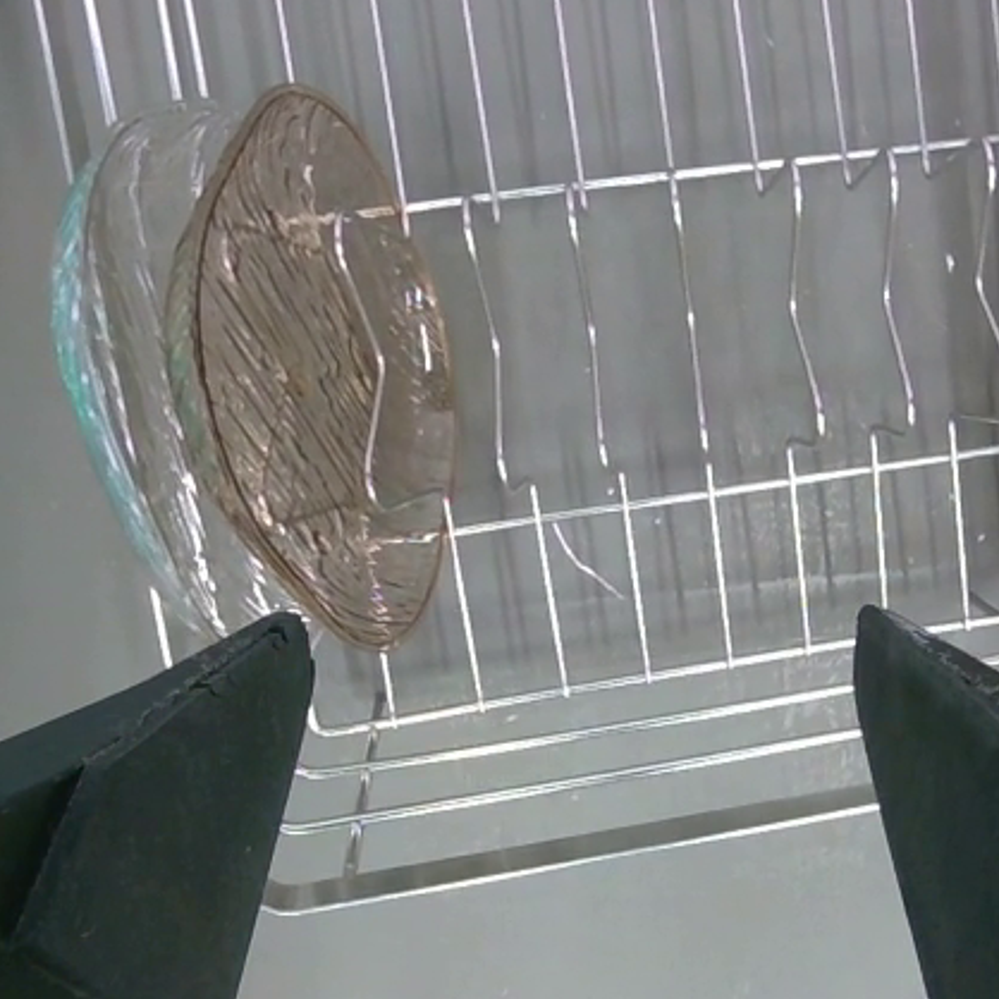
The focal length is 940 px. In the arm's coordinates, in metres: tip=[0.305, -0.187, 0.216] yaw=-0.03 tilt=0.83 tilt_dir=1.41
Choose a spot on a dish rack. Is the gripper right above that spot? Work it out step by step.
Dish rack: pixel (780, 223)
Where the gripper would land: (509, 537)
Offset right in the picture ≈ 0.101 m
Offset up in the picture ≈ 0.116 m
Picture right, in the arm's axes = (cos(yaw), sin(yaw)) = (cos(-0.03), sin(-0.03)) = (1.000, -0.030)
Picture up, in the arm's axes = (-sin(yaw), cos(yaw)) = (0.030, 1.000)
Move = offset right × picture right + offset up × picture up = 0.101 × (1.000, -0.030) + 0.116 × (0.030, 1.000) = (0.104, 0.113) m
New position = tip + move = (0.305, -0.187) + (0.104, 0.113) = (0.409, -0.074) m
Distance to move = √(0.104² + 0.113²) = 0.154 m
Lined up (within 0.02 m)? 0.154 ≥ 0.02, so no
